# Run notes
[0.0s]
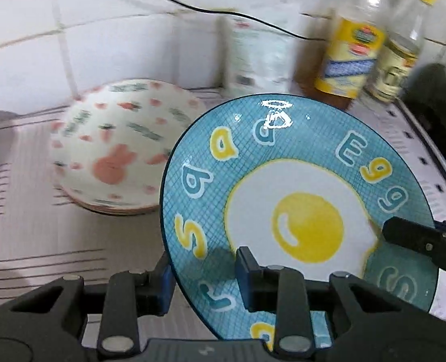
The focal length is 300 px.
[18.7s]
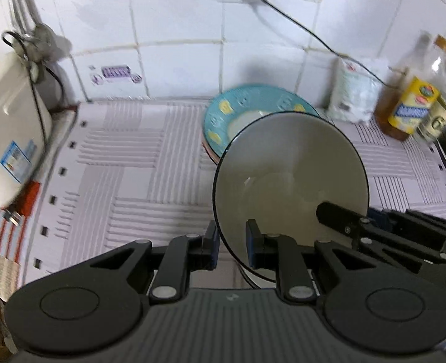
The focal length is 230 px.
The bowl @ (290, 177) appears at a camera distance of 18 centimetres.
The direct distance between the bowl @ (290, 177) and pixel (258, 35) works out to 28 centimetres.
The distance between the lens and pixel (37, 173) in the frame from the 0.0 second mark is 35 centimetres.
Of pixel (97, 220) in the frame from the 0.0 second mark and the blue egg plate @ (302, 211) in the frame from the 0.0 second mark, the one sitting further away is pixel (97, 220) in the frame from the 0.0 second mark.
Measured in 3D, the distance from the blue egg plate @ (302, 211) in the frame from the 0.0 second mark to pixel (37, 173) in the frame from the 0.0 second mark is 33 centimetres.
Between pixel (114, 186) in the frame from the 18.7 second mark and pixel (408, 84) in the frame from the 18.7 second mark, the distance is 57 centimetres.
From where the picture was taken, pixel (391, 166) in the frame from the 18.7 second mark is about 37 centimetres away.
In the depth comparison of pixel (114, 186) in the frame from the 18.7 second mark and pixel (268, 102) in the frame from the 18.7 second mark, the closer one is pixel (114, 186) in the frame from the 18.7 second mark.
